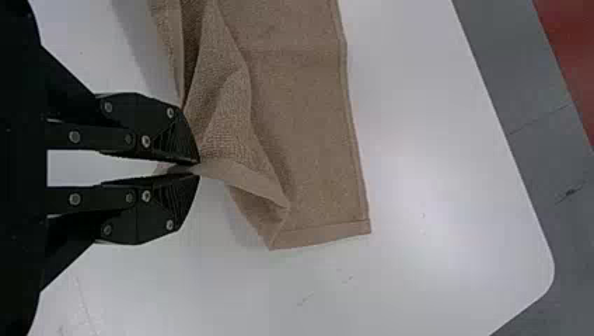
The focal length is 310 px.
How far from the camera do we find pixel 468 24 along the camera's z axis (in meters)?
1.487

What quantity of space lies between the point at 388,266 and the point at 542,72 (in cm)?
187.6

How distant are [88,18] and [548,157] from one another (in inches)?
76.66

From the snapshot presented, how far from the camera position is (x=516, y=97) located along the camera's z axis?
153.2cm

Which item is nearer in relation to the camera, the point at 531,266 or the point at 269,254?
the point at 269,254

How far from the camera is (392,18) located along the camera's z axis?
0.360m

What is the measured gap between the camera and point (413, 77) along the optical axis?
358 mm

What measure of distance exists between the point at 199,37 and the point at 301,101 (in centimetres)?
11.0

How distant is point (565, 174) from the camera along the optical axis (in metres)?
1.577

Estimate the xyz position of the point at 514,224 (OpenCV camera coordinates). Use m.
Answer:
(0.266, 0.072, 0.376)

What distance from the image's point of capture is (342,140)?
31.6cm

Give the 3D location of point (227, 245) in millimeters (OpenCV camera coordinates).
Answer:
(-67, 72, 277)

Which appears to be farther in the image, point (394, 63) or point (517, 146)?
point (517, 146)

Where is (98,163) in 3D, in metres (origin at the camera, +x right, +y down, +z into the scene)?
(-0.172, -0.003, 0.257)

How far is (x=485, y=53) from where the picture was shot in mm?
1500

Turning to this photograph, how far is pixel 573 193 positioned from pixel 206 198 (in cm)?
199.8

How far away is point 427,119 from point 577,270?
1.809 m

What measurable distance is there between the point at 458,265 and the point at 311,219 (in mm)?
188

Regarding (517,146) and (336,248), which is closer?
(336,248)

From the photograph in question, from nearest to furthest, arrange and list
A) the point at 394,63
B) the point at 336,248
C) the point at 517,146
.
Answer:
1. the point at 336,248
2. the point at 394,63
3. the point at 517,146

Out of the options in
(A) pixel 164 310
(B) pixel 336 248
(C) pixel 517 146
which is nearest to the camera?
(A) pixel 164 310

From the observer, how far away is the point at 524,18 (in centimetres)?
162.5

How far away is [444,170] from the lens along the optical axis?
35.5 cm
